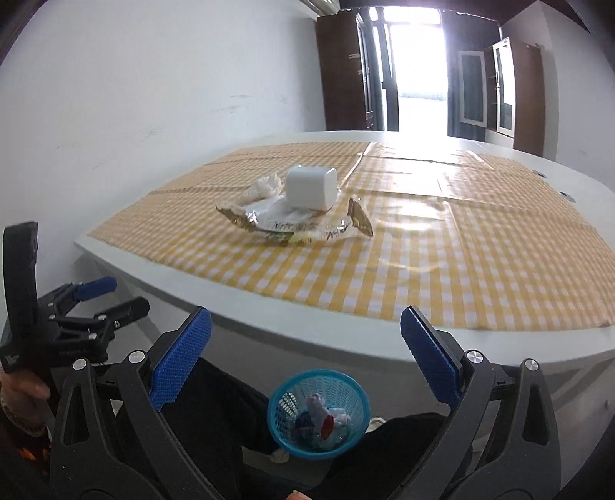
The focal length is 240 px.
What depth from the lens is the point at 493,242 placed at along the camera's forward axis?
0.745ft

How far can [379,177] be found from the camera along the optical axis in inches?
17.51

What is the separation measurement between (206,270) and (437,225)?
0.292m

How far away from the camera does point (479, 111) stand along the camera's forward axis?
207.3 centimetres

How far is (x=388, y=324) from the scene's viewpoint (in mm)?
167

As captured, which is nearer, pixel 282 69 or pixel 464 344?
pixel 464 344

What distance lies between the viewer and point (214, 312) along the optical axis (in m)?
0.198

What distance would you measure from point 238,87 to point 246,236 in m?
1.166

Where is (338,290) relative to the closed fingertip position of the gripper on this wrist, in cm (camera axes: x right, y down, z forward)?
(2.8, 0.5, 7.5)

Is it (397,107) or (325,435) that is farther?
(397,107)

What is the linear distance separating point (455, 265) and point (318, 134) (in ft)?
3.401

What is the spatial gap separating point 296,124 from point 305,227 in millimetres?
1704

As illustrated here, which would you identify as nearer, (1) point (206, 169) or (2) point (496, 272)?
(2) point (496, 272)

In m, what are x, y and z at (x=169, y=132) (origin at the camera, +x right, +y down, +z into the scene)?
(-0.544, -0.444, 0.753)

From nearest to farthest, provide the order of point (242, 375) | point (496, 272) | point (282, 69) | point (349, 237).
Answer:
1. point (496, 272)
2. point (349, 237)
3. point (242, 375)
4. point (282, 69)

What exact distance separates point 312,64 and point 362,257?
2.341 metres

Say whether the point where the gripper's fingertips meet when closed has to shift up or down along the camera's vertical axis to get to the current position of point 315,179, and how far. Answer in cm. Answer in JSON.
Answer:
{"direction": "up", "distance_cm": 12.2}

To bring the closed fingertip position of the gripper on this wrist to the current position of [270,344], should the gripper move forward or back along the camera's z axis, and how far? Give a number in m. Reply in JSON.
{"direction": "forward", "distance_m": 0.060}

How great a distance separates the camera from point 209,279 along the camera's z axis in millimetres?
237

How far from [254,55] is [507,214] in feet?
4.950

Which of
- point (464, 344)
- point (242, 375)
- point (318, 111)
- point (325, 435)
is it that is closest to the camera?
point (464, 344)

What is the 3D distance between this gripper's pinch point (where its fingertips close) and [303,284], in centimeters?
8.9

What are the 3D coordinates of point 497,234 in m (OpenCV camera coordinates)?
(0.259, -0.013, 0.240)

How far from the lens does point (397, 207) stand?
1.079 ft

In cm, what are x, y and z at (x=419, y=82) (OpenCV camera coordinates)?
(163.8, -231.6, 251.3)

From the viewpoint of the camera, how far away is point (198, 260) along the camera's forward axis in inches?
10.68

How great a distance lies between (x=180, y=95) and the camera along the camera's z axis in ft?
2.447
